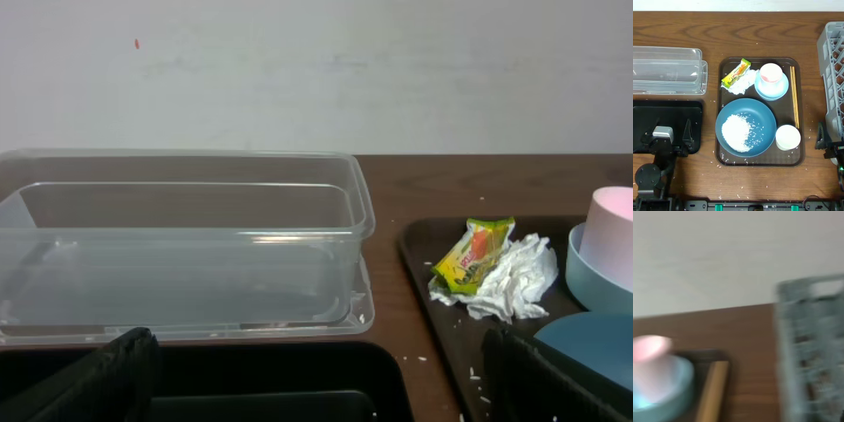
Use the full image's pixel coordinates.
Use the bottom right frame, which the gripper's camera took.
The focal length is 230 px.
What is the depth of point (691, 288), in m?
0.61
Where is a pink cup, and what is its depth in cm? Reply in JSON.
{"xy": [646, 363], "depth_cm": 29.7}
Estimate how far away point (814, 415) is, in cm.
27.5
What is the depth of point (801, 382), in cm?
20.2
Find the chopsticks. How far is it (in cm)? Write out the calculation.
Location: (707, 408)
Endpoints: (697, 411), (719, 415)
Size in the image = √((719 − 697)² + (415 − 411)²) = 22 px
Real size ≈ 3.2 cm
Depth = focal length × real size ÷ size in the image = 230 × 3.2 ÷ 22 = 33.5 cm
